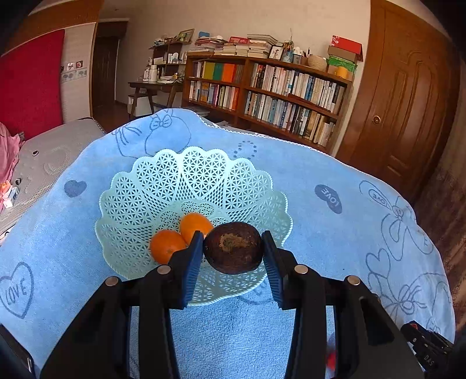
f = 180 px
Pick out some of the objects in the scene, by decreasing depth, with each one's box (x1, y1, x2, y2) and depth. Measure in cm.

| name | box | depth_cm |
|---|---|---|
| wooden desk | [128, 81, 183, 120] | 179.0 |
| book | [202, 62, 215, 80] | 151.1 |
| book | [212, 63, 223, 81] | 148.8 |
| wooden bookshelf | [182, 52, 352, 154] | 147.3 |
| book | [222, 64, 235, 83] | 144.0 |
| book | [313, 116, 325, 143] | 104.8 |
| woven basket | [308, 55, 327, 71] | 86.9 |
| light blue plastic basket | [95, 147, 293, 305] | 24.3 |
| orange fruit | [179, 213, 213, 244] | 18.7 |
| orange fruit | [149, 229, 187, 264] | 16.3 |

